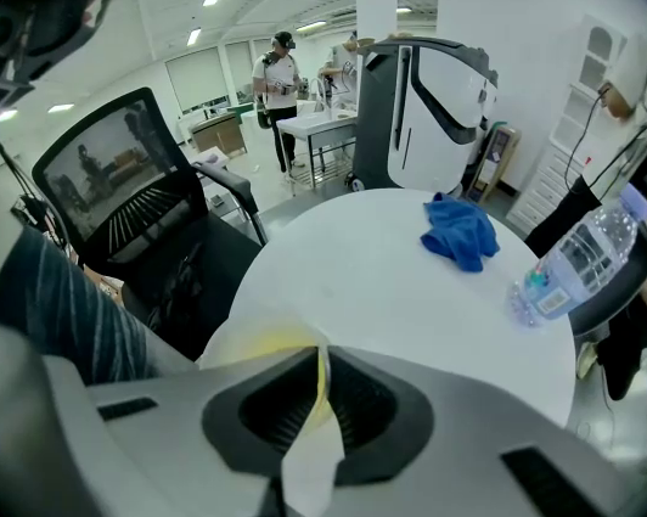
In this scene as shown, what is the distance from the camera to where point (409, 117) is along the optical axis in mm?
734

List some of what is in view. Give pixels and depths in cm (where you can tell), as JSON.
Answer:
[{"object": "water bottle", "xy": [577, 265]}, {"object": "yellowish cup", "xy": [252, 338]}, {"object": "blue cloth", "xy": [461, 229], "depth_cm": 20.6}]

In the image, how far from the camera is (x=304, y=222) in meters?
0.29

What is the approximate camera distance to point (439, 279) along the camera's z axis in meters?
0.21

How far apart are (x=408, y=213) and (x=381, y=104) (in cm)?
94.5

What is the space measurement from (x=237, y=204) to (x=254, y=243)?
2.687ft

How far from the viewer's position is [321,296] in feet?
0.68

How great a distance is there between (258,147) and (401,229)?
3.50 metres

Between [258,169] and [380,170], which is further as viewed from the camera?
[258,169]

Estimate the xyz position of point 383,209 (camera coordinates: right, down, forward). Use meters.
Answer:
(0.101, -0.081, 0.293)

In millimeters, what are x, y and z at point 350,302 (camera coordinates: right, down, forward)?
(30, 49, 199)

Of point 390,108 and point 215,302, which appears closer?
point 215,302

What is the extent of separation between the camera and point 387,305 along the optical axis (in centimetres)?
19.3

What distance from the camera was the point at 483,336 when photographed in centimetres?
15.8

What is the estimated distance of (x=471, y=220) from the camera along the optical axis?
0.20 metres

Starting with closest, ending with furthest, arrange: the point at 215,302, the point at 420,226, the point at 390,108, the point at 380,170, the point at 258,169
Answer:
the point at 420,226 < the point at 215,302 < the point at 390,108 < the point at 380,170 < the point at 258,169

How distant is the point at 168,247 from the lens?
53.1 centimetres

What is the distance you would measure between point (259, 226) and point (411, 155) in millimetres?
887
